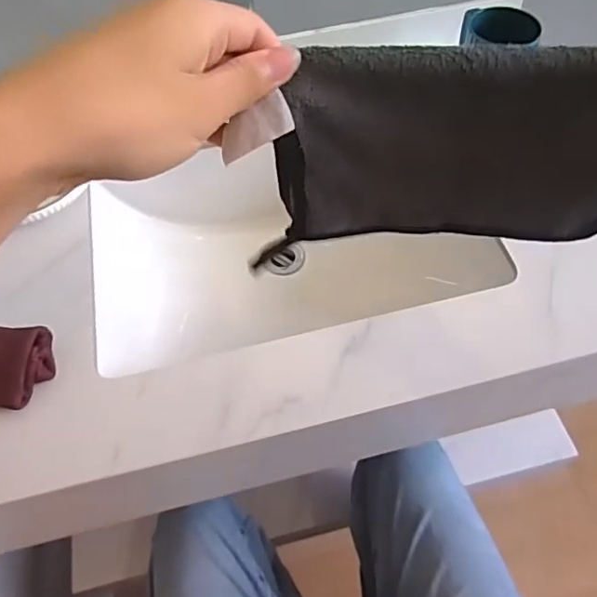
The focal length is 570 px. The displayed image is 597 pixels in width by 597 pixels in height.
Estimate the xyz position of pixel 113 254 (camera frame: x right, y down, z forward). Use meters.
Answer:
(-0.215, -0.052, 0.661)

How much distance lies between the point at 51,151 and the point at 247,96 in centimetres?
9.1

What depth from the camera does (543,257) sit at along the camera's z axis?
1.908ft

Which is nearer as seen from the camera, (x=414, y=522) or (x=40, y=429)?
(x=40, y=429)

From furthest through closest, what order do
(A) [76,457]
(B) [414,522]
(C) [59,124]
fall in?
(B) [414,522] → (A) [76,457] → (C) [59,124]

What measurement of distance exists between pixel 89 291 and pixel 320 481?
0.500 metres

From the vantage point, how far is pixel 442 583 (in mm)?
651

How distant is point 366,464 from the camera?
2.578ft

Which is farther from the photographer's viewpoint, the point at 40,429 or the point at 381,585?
the point at 381,585

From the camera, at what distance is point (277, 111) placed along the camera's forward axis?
0.261 m

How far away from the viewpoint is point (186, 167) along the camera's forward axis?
77.1cm

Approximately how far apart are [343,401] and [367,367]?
4.1 cm

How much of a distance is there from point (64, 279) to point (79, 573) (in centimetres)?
50.8

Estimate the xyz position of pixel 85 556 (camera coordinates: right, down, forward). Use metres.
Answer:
(-0.324, 0.390, 0.890)

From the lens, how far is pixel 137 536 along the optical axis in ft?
3.024

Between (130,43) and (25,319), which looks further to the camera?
(25,319)

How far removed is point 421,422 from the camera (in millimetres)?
720

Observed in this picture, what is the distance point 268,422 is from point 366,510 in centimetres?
31.8

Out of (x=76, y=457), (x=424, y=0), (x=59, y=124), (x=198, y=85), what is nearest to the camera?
(x=59, y=124)

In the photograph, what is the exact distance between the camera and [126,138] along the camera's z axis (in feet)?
0.656

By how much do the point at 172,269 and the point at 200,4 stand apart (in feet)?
1.573

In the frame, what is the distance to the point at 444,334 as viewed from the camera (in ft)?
1.908

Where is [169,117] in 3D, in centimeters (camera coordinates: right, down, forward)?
(-4.9, -6.9, 21.1)
